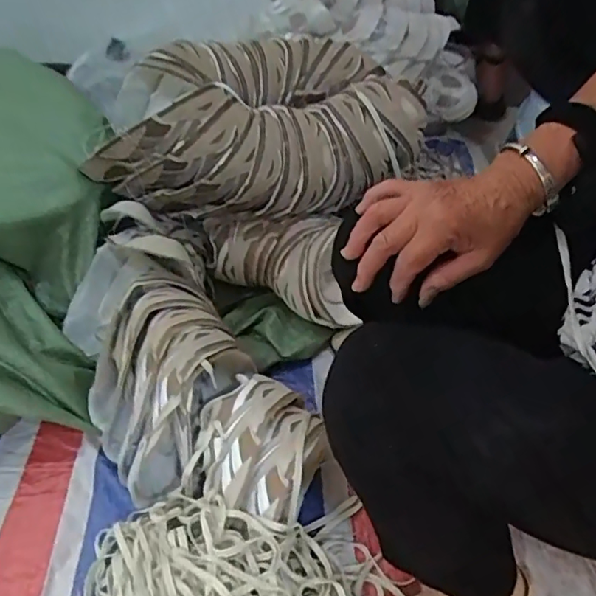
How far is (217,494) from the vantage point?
60.1cm

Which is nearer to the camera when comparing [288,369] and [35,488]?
[35,488]

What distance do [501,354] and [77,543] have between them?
1.854ft

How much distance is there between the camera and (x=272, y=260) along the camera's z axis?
84.0 centimetres

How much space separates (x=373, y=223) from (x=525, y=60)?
2.293 feet

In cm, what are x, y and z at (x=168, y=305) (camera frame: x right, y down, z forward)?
(-17.7, 1.1, 71.7)

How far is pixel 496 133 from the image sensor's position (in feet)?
4.154

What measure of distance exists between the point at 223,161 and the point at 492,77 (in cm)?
91.8

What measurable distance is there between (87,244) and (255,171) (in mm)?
290

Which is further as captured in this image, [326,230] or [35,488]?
[326,230]

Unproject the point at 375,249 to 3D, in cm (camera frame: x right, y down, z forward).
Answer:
(6.3, -3.9, 42.6)

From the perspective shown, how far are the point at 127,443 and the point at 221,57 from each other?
1.916 ft

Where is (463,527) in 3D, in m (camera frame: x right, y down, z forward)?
(0.132, 0.184, 0.419)

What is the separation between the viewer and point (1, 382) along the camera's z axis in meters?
0.670

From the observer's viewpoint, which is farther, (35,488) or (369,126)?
(369,126)

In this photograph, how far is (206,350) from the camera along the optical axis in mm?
662

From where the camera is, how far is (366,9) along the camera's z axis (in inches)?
39.42

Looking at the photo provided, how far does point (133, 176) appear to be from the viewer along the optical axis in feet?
2.505

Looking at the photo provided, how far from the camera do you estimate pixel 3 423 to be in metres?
0.687

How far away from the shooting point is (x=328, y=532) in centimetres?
66.9

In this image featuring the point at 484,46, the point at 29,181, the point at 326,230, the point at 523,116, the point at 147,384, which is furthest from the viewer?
the point at 484,46

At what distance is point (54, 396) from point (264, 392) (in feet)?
0.945

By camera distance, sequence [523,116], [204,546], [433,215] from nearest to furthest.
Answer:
[433,215] → [204,546] → [523,116]
